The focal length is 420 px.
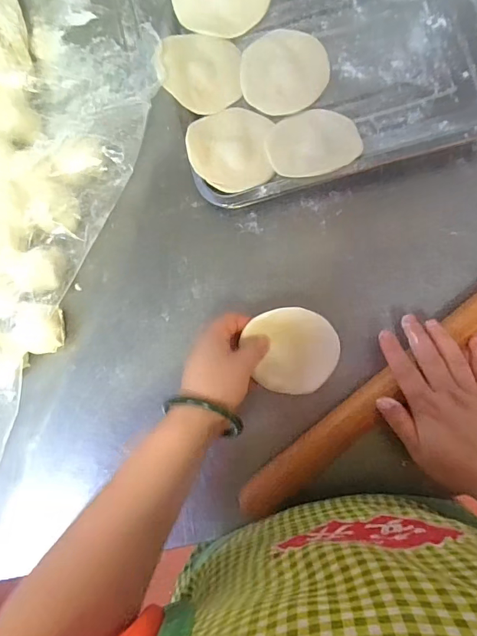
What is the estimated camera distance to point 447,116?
42.4cm

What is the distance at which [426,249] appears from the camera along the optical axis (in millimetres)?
425

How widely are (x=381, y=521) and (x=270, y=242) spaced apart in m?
0.277

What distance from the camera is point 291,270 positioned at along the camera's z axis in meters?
0.440

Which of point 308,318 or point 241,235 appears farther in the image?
point 241,235

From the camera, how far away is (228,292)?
442mm

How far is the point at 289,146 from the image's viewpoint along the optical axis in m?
0.428

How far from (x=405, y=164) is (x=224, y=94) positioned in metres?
0.206

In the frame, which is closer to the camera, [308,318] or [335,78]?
[308,318]

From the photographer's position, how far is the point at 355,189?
43.9 cm

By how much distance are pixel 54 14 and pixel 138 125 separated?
0.202 metres

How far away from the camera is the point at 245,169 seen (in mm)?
428

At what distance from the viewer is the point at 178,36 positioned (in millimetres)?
450

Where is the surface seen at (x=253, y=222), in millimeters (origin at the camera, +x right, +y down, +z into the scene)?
(16, -102, 446)

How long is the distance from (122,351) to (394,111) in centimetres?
38.1

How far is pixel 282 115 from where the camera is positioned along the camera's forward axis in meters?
0.440

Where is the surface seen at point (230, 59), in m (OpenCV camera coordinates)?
(-0.009, -0.280, 0.451)

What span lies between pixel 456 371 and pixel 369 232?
161 millimetres

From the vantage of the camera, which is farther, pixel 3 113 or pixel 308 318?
pixel 3 113

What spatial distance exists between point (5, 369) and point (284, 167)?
0.344m

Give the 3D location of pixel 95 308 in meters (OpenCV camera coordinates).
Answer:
(-0.155, -0.011, 0.454)
